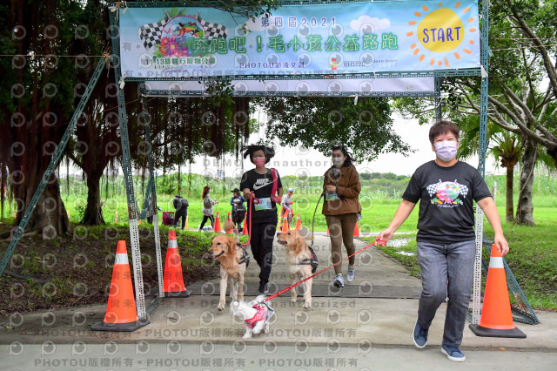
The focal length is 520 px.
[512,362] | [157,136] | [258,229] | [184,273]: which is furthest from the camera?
[157,136]

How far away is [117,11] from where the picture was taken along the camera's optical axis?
233 inches

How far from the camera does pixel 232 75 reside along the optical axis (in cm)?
583

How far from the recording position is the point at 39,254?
8.95 metres

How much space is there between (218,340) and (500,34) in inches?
425

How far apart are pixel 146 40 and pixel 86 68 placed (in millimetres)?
4276

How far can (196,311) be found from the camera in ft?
19.7

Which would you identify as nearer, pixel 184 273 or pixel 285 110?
pixel 184 273

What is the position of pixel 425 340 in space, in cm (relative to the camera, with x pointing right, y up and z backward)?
(129, -136, -456)

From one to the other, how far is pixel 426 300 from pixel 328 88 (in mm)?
4024

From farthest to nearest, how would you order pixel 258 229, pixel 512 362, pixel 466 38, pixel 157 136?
pixel 157 136
pixel 258 229
pixel 466 38
pixel 512 362

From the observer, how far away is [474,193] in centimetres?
418

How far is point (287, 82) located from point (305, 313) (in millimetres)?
3541

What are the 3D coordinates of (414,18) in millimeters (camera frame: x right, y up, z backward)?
(1483, 1814, -5656)

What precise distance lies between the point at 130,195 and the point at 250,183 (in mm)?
1596

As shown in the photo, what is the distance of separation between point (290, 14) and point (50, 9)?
4.49 m

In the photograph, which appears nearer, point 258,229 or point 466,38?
point 466,38

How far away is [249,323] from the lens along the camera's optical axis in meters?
4.80

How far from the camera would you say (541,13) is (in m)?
11.6

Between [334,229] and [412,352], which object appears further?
[334,229]

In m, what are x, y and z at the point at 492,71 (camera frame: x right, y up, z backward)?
(4.48, 2.38, -10.89)

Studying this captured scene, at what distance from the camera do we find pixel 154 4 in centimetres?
593

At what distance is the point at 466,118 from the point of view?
59.8 feet
